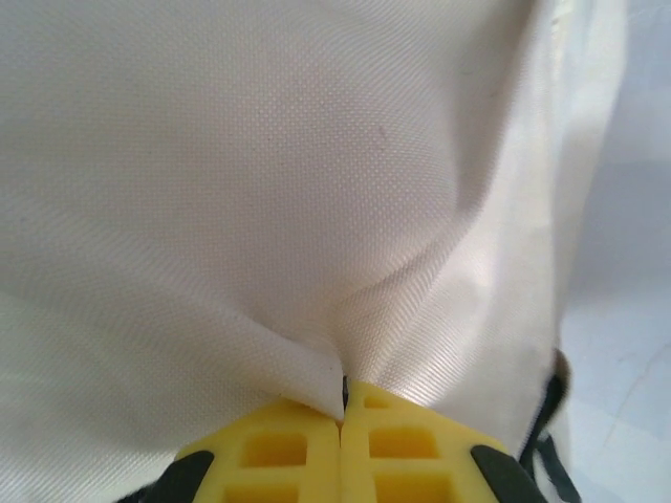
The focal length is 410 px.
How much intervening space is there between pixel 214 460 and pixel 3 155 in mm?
88

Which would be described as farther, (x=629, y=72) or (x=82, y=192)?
(x=629, y=72)

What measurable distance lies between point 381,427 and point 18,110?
0.353 feet

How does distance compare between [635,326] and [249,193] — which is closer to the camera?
[249,193]

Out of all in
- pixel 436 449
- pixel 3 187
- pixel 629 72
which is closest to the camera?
pixel 436 449

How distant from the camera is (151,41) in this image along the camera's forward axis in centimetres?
10.5

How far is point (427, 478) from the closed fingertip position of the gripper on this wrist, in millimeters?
37

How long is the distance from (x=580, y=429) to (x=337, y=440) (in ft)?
1.047

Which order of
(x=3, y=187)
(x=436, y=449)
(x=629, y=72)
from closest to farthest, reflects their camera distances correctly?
(x=436, y=449), (x=3, y=187), (x=629, y=72)

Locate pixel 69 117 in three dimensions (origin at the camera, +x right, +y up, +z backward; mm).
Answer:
(-66, 33, -101)

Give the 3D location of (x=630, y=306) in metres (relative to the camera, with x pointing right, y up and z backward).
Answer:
(0.225, -0.044, -0.313)

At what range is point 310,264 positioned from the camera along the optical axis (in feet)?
0.412

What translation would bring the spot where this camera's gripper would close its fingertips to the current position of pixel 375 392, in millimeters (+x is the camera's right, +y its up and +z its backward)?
(6, 6, 10)

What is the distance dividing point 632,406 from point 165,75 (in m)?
0.404

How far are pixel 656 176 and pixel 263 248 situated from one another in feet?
1.055

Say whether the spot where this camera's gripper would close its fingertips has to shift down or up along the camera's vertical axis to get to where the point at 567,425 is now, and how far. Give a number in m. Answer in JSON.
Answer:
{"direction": "down", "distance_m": 0.094}

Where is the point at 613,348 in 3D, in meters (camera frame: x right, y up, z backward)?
(0.211, -0.076, -0.311)

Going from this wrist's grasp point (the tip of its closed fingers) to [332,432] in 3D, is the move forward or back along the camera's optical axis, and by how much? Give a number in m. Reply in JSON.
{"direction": "back", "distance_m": 0.025}

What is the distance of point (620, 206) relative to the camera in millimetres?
290

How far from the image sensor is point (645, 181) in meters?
0.299

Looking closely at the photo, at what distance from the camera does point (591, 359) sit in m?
0.300

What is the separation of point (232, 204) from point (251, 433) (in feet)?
0.221

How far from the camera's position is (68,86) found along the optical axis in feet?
0.328

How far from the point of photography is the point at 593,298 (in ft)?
0.957

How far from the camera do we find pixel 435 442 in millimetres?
67

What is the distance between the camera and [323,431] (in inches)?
2.72

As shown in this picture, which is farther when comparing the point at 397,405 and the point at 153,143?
the point at 153,143
